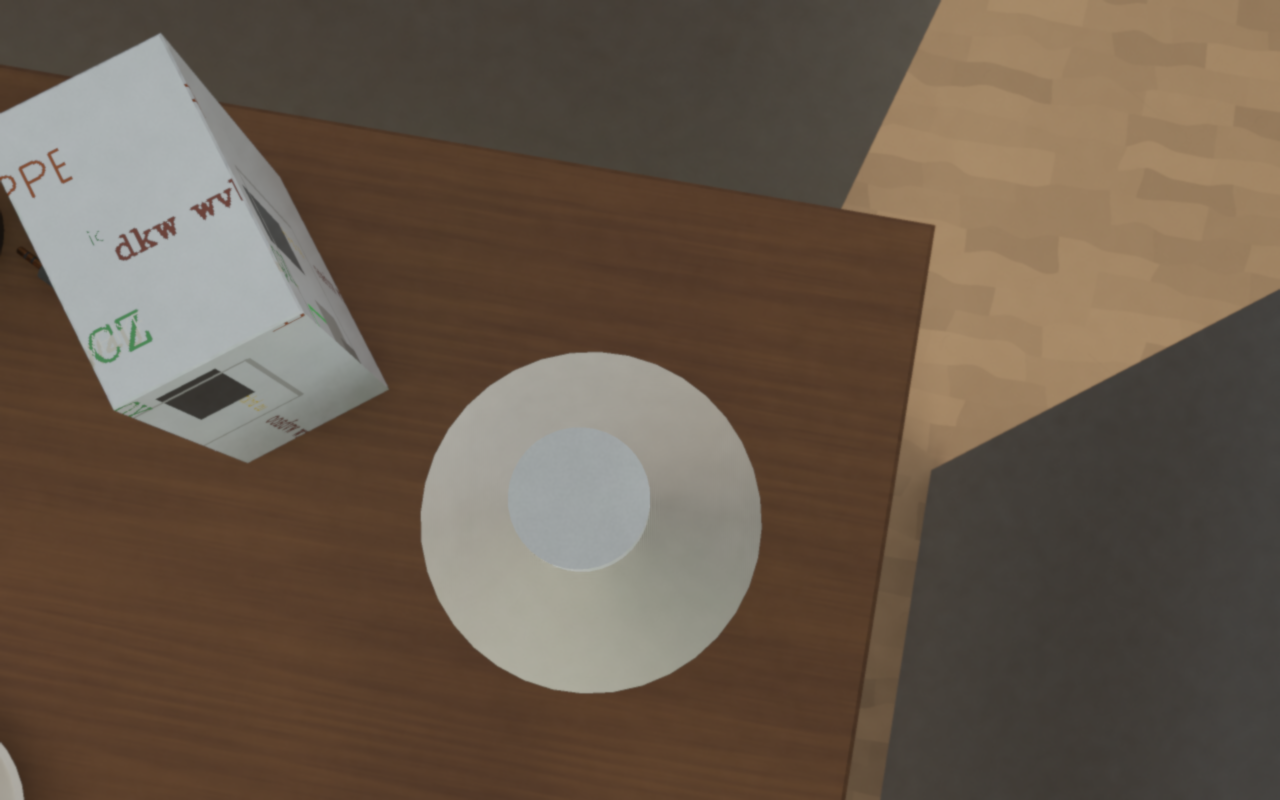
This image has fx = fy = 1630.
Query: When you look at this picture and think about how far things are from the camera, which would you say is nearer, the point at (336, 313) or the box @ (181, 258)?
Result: The box @ (181, 258).
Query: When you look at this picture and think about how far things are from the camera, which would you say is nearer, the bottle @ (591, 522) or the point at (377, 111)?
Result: The bottle @ (591, 522).
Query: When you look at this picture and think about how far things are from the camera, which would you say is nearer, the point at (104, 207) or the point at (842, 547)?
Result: The point at (104, 207).
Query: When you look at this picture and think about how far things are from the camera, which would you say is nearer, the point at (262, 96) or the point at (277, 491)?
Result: The point at (277, 491).
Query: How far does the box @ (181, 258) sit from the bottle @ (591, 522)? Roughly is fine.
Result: 212 mm.
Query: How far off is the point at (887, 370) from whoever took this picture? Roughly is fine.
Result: 661 mm.
